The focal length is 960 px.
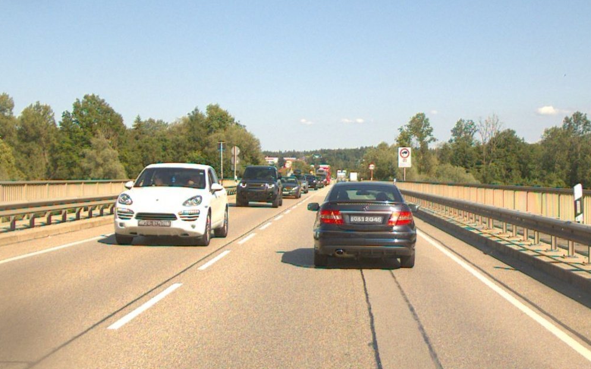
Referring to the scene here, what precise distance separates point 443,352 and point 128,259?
945 cm

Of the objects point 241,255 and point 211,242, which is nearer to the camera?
point 241,255

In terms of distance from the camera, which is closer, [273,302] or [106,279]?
[273,302]

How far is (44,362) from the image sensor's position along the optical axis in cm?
772

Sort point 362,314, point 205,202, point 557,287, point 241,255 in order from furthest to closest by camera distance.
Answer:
point 205,202 > point 241,255 > point 557,287 > point 362,314

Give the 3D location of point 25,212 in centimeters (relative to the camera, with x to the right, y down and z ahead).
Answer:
(-594, 59, 2162)

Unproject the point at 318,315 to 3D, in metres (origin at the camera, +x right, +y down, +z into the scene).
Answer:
(0.25, 1.33, 10.21)

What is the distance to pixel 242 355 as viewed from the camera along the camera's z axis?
317 inches

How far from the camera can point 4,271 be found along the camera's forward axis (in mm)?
14514

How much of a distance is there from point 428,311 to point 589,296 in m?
2.66

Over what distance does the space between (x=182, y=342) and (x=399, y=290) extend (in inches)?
175

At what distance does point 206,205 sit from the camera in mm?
20284

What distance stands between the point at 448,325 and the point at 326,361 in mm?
2243

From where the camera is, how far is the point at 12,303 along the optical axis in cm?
1094

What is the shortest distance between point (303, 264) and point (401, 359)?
807 cm

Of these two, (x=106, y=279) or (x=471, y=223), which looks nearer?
(x=106, y=279)

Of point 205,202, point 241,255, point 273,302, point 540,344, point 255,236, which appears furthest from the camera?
point 255,236

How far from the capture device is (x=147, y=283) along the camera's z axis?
43.4ft

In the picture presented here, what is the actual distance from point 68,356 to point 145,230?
12.5 metres

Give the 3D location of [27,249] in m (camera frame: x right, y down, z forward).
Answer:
(-4.96, 1.16, 18.21)

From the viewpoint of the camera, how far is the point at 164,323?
9.64m

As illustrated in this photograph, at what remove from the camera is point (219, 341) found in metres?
8.63

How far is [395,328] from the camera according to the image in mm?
9328
